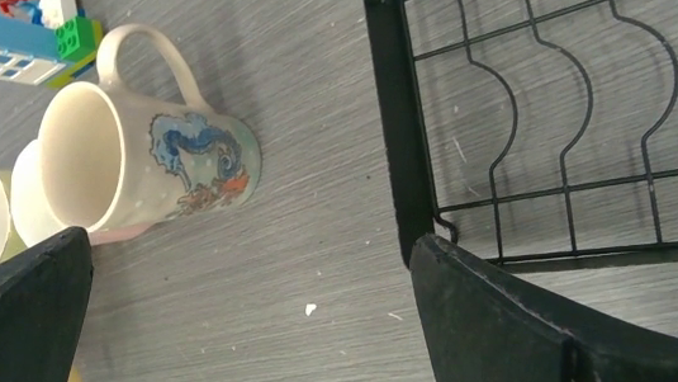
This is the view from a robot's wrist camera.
Along the gripper's pointing direction, how far is the fingertip plane from the cream mug at (150, 159)?
[A] 3.1 in
[B] 5.3 in
[C] 1.9 in
[D] 8.8 in
[B] 5.3 in
Is the gripper currently to the right of the cream mug at (150, 159), so that it must move left?
[A] No
[B] Yes
[B] Yes
